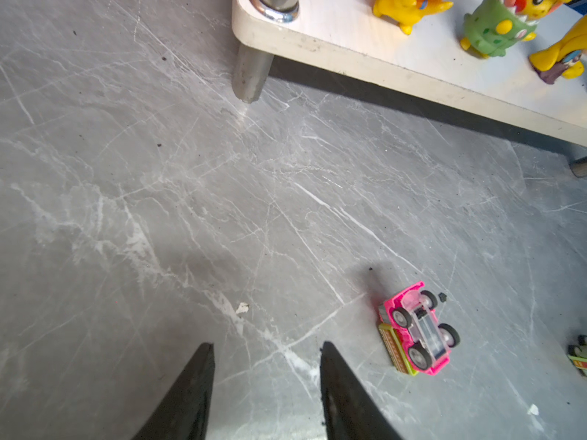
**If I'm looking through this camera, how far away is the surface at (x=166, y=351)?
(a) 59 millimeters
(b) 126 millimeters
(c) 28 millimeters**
(b) 126 millimeters

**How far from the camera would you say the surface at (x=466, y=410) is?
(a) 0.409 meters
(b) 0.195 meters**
(b) 0.195 meters

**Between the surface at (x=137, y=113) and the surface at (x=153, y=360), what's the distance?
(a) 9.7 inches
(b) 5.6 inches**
(b) 5.6 inches

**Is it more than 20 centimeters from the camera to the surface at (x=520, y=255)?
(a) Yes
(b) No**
(a) Yes

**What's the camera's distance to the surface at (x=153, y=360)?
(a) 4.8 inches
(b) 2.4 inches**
(a) 4.8 inches

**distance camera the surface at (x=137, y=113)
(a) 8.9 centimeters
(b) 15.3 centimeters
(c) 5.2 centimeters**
(b) 15.3 centimeters

